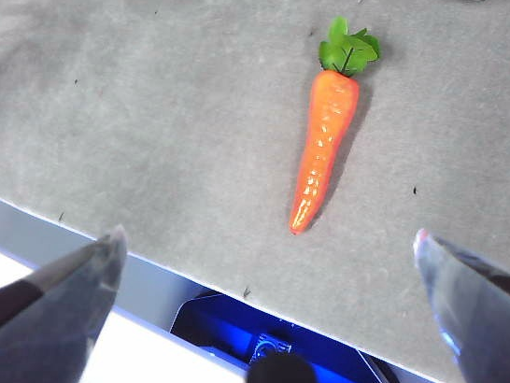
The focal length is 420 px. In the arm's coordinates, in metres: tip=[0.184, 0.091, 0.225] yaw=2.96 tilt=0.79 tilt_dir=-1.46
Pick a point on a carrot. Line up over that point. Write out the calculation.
Carrot: pixel (326, 146)
Going straight down, the gripper lands at: (349, 294)
Offset right in the picture ~ -0.009 m
Offset up in the picture ~ 0.115 m
Picture right, in the arm's axes = (cos(yaw), sin(yaw)) = (cos(2.96), sin(2.96)) = (-0.984, 0.181)
Picture up, in the arm's axes = (-sin(yaw), cos(yaw)) = (-0.181, -0.984)
Move = offset right * picture right + offset up * picture up = -0.009 * (-0.984, 0.181) + 0.115 * (-0.181, -0.984) = (-0.012, -0.115) m
New position = tip + move = (0.184, 0.091) + (-0.012, -0.115) = (0.172, -0.024) m
Distance to move = sqrt((-0.012)**2 + (-0.115)**2) = 0.116 m
Lined up to begin with (within 0.02 m)? 0.116 >= 0.02, so no
